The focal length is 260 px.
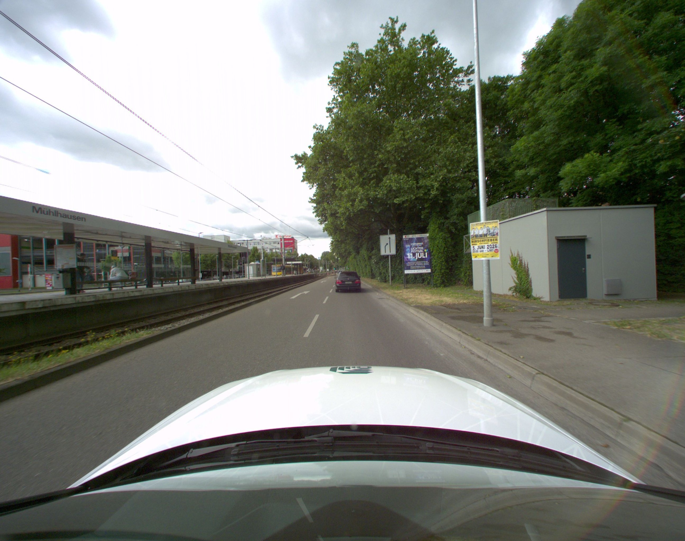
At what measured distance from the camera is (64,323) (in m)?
8.15

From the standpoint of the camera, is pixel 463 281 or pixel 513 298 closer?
pixel 513 298

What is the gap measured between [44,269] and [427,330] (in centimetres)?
8563

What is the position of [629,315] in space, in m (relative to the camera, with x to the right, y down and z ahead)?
(6.92, 1.11, 6.28)

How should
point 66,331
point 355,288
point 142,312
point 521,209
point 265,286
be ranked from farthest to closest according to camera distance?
point 265,286, point 355,288, point 521,209, point 142,312, point 66,331

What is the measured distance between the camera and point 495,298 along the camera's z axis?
10742 mm

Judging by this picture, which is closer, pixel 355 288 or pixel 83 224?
pixel 83 224

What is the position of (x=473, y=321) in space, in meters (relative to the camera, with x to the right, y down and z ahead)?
(3.03, 1.26, 6.16)

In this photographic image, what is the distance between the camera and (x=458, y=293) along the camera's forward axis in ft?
41.5

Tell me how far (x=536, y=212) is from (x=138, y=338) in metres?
13.1

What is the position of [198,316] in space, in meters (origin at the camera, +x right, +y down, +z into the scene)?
(-5.29, 1.65, 9.12)

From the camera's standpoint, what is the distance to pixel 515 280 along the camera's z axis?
11176mm

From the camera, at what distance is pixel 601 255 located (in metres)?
9.54

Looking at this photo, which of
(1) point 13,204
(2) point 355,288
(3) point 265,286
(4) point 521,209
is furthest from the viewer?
(3) point 265,286

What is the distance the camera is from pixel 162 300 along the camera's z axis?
12394 millimetres

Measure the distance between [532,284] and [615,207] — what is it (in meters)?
3.93

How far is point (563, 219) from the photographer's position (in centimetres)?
947

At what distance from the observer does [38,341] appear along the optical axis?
708 centimetres

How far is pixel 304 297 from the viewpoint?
14490 millimetres

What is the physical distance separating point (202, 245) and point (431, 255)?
591 inches

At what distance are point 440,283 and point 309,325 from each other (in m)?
12.6

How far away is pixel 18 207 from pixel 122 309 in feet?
15.2

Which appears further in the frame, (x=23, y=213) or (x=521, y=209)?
(x=521, y=209)
